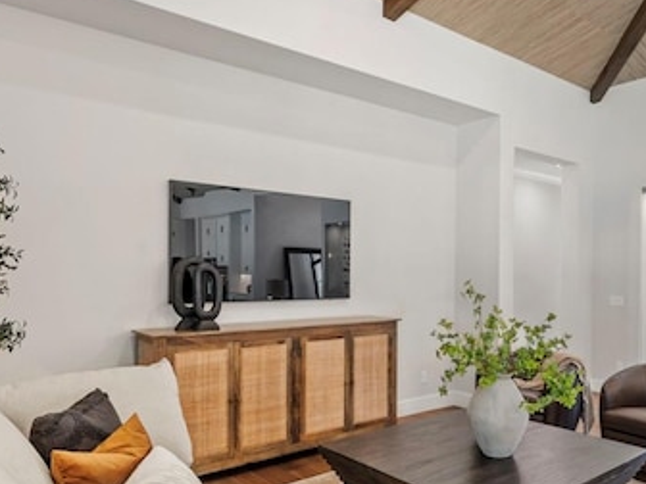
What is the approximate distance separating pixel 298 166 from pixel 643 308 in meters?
3.92

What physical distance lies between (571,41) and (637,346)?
3.18m

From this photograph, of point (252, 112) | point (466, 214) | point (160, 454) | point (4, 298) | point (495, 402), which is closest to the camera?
point (160, 454)

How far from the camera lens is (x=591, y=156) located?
600cm

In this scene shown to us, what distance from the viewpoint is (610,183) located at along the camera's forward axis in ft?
19.2

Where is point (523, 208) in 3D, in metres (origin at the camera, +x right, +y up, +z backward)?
(2.63, 0.43, -7.06)

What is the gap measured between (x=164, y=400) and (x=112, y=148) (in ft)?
6.74

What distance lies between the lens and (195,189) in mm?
4076

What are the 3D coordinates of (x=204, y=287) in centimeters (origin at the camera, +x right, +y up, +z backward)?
(-75, -31, -390)

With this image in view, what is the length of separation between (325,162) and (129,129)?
4.92 ft

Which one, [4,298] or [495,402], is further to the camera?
[4,298]

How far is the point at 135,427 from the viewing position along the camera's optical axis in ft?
6.45

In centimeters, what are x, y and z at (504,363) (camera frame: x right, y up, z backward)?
(83, -56, -244)

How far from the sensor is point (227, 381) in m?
3.66

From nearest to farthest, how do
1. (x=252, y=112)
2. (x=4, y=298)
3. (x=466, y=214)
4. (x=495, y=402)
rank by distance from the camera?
1. (x=495, y=402)
2. (x=4, y=298)
3. (x=252, y=112)
4. (x=466, y=214)

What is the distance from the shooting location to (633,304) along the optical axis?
557 centimetres

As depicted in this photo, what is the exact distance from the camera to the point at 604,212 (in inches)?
232

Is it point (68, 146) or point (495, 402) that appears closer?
point (495, 402)

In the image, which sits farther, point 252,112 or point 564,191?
point 564,191

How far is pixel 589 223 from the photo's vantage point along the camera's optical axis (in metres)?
6.00

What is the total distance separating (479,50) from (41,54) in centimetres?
335

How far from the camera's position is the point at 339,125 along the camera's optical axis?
4.80 meters

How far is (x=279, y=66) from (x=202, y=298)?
5.72ft
